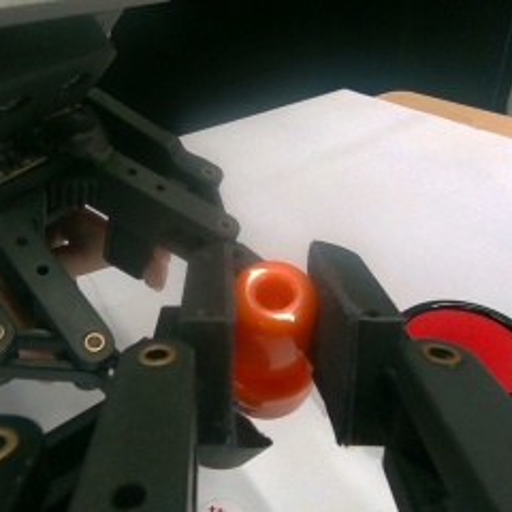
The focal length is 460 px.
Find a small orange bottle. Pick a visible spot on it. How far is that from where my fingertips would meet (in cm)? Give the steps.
Where the fingertips would meet: pixel (265, 291), depth ≈ 11.2 cm
Small orange bottle: pixel (272, 286), depth ≈ 9.5 cm
Ahead = object depth - fingertip depth = 9.5 - 11.2 = -1.7 cm
Right of the fingertips ≈ 0.0 cm
Down from the fingertips ≈ -0.2 cm
Straight-line distance = √(ahead² + right² + down²) = √((-1.7)² + 0.0² + (-0.2)²) = 1.7 cm
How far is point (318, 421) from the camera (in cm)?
20.4
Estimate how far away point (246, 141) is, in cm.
48.0
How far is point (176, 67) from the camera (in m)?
0.670
